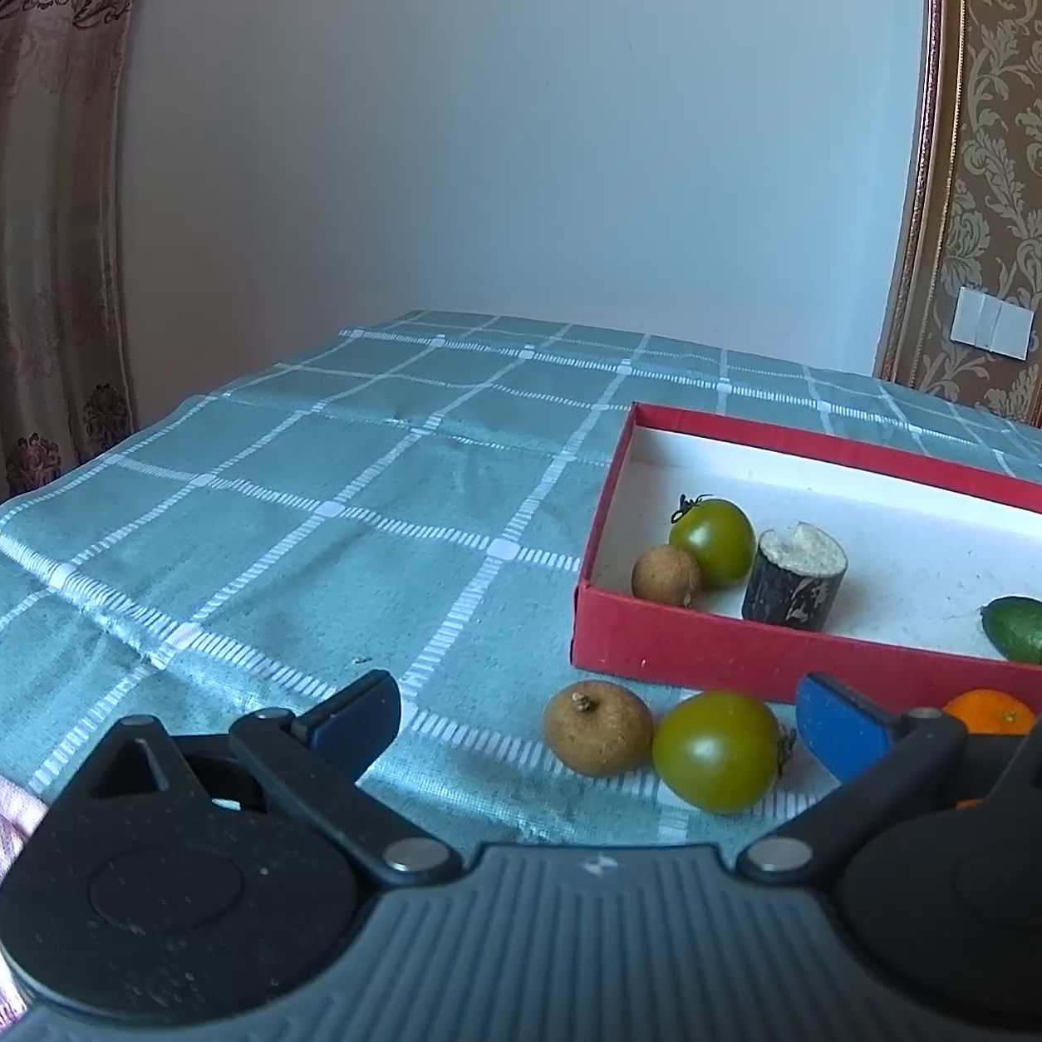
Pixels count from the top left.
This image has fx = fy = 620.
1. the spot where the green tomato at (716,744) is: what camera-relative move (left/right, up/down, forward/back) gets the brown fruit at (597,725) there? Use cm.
3.0 cm right, then 0.3 cm down, then 0.9 cm back.
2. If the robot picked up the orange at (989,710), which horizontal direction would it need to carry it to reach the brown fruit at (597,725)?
Left.
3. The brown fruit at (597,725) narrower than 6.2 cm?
Yes.
